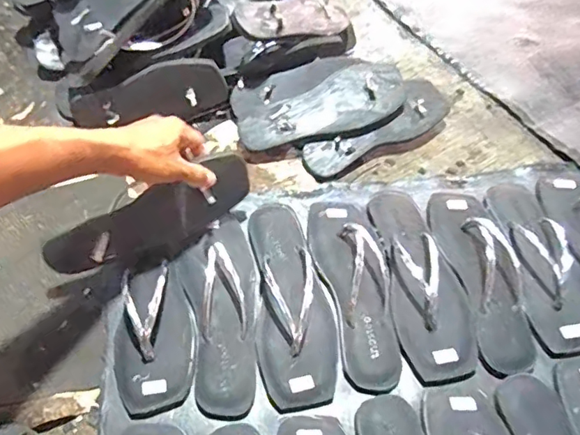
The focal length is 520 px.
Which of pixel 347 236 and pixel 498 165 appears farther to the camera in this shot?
pixel 498 165

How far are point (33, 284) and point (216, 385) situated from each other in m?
0.279

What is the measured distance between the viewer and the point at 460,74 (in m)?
0.855

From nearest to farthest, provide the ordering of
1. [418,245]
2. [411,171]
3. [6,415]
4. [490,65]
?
[6,415] → [418,245] → [411,171] → [490,65]

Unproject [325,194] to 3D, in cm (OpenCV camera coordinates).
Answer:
(4.8, -3.2, 71.0)

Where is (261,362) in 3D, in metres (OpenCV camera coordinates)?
(-0.031, 0.158, 0.565)

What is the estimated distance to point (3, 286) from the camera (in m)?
0.632

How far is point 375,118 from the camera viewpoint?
73.9 cm

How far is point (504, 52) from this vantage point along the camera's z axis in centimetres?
87.6

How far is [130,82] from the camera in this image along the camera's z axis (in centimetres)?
72.8

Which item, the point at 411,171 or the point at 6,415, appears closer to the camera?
the point at 6,415

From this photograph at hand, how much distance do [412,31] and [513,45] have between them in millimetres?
167

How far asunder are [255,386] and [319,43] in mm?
503

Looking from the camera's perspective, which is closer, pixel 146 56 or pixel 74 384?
pixel 74 384

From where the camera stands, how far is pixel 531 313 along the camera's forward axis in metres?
0.605

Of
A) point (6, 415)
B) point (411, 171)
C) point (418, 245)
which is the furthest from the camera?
point (411, 171)

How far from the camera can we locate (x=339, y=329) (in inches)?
23.36

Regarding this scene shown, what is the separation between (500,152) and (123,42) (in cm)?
55.4

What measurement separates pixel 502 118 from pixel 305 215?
1.182 feet

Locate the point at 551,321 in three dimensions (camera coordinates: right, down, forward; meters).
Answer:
(0.294, 0.117, 0.601)

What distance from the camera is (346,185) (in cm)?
72.7

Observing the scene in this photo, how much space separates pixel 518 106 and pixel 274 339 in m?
0.527

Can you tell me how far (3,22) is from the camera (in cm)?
90.3
